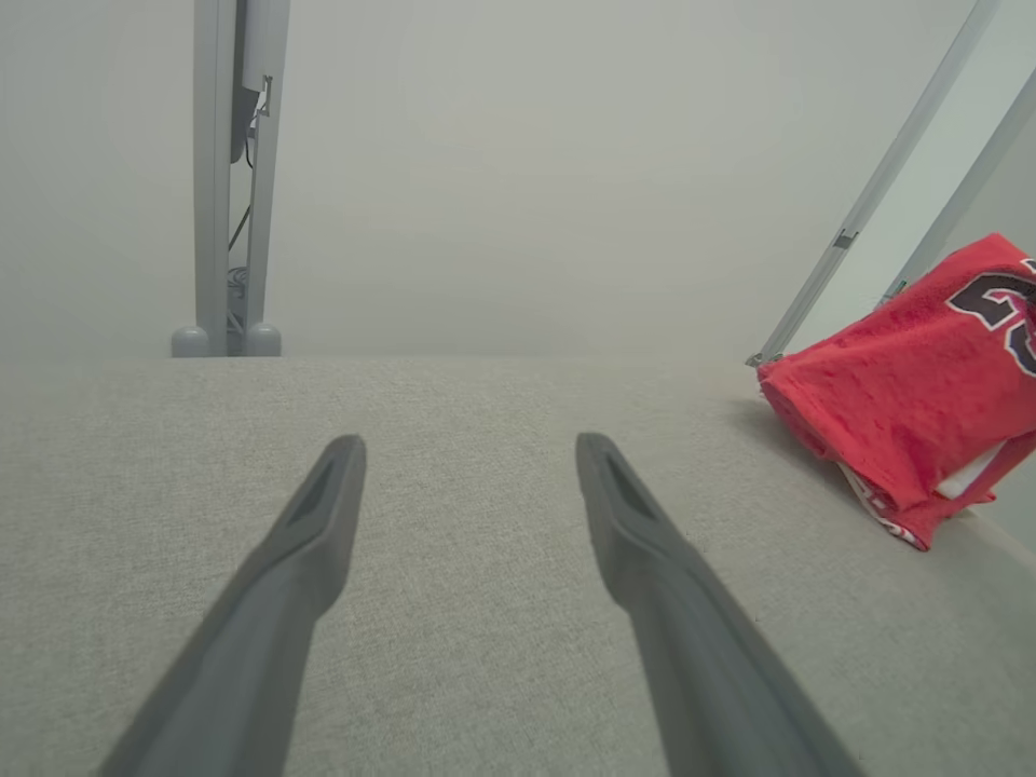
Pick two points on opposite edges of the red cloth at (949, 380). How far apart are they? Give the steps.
True size: about 14.6 cm
Edge pixels: (889, 301), (1015, 465)
Apparent size = sqrt((1015 - 889)^2 + (465 - 301)^2) = 207 px
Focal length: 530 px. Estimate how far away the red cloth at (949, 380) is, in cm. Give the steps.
Depth = focal length * true size / apparent size = 530 * 14.6 / 207 = 37.4 cm
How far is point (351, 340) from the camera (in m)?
0.703
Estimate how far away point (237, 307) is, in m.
0.622
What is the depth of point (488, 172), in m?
0.634
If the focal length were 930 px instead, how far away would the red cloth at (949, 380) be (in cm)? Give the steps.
Depth = focal length * true size / apparent size = 930 * 14.6 / 207 = 65.6 cm
